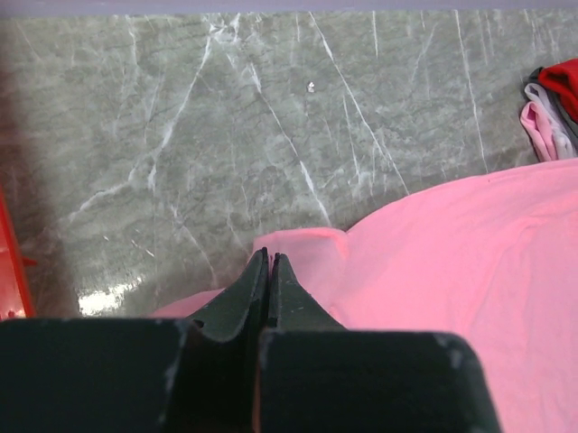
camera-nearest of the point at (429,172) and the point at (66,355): The point at (66,355).
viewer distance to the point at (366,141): 0.386 meters.
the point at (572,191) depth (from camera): 0.457 meters.
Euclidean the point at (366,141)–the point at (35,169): 0.305 meters.
